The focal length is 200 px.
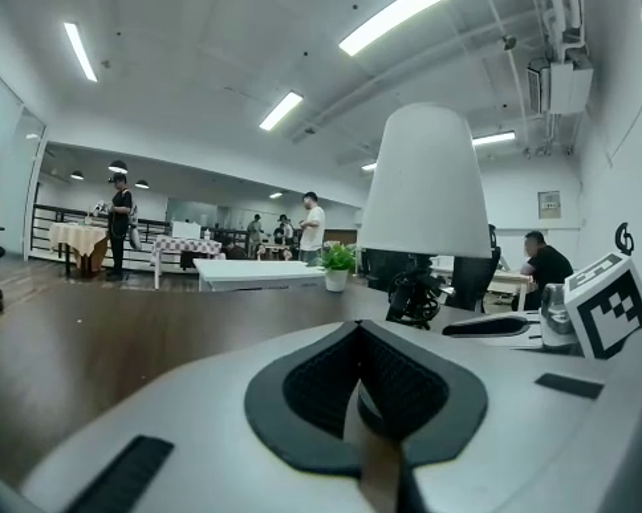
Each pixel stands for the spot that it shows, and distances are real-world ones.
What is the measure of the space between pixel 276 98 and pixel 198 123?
169.2 centimetres

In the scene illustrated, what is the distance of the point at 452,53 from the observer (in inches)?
56.62

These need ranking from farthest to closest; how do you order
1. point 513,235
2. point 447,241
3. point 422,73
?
point 513,235, point 422,73, point 447,241

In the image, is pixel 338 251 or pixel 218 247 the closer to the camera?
pixel 338 251

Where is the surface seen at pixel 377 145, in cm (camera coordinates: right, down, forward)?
(132.5, -270.6, 425.0)

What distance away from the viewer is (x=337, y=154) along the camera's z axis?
5.088 m

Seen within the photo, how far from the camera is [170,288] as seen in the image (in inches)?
112.60

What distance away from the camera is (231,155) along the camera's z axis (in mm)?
3844

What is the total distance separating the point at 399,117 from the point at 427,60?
3213 mm

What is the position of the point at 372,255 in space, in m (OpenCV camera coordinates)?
(0.547, -0.008, 2.110)

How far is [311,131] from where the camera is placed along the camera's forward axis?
319.5cm

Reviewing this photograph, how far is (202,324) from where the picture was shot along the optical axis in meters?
0.473

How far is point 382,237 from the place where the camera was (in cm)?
18.1

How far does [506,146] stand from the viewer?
2.716 metres

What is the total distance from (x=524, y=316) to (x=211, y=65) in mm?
4370

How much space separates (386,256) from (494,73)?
3095mm

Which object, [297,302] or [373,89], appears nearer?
[297,302]

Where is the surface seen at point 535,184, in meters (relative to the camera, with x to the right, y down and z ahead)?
(4.436, -1.366, 2.587)

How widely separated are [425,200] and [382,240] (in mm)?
54

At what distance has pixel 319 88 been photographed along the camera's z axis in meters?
2.768

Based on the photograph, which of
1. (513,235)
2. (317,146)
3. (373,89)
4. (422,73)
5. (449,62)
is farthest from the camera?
(317,146)

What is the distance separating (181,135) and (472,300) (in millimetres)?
5082

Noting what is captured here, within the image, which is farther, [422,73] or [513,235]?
[513,235]
